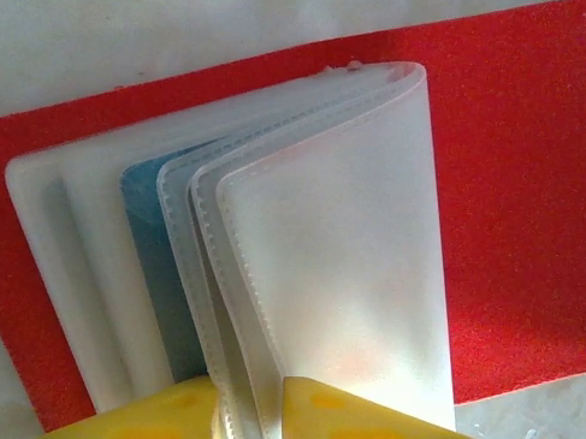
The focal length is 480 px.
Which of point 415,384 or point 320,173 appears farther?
point 415,384

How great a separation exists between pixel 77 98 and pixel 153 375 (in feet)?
0.16

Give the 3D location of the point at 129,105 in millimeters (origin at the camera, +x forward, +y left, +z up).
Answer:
(76, 27, 19)

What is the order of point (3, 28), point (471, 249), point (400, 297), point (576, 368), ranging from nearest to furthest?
point (3, 28) < point (400, 297) < point (471, 249) < point (576, 368)

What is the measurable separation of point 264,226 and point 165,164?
0.060 ft

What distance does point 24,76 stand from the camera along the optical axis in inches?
2.71

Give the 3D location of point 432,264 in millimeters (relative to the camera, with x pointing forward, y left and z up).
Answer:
(101, -29, -9)

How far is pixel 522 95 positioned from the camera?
0.12 metres

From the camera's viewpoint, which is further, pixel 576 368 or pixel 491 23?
pixel 576 368

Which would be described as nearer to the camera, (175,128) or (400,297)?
(175,128)

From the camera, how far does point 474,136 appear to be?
11.4cm

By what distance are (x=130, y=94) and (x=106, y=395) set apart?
2.06 inches

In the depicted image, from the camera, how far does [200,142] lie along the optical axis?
2.75 inches

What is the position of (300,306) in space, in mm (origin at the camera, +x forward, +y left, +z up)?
(84, -1, -15)

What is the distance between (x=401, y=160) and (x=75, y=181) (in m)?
0.06

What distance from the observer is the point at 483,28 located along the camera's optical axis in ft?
0.36

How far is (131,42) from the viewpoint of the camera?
0.08 meters

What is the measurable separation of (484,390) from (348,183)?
0.09m

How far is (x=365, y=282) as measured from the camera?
91 millimetres

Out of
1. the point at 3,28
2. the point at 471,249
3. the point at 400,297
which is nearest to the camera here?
the point at 3,28

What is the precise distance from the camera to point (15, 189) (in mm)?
64

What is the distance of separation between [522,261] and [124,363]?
10.5cm

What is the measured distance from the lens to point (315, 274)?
84mm
